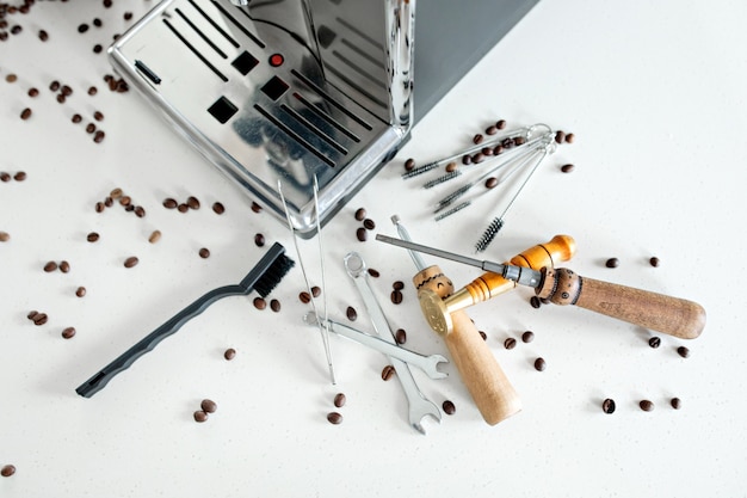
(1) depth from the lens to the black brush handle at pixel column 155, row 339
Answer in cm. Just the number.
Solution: 75.4
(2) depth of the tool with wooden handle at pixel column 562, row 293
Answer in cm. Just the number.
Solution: 71.2
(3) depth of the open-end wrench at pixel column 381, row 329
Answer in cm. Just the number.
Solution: 76.6
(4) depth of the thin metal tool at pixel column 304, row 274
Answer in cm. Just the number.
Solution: 75.9
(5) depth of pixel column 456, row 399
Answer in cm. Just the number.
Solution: 75.5
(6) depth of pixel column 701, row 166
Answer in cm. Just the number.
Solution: 80.1
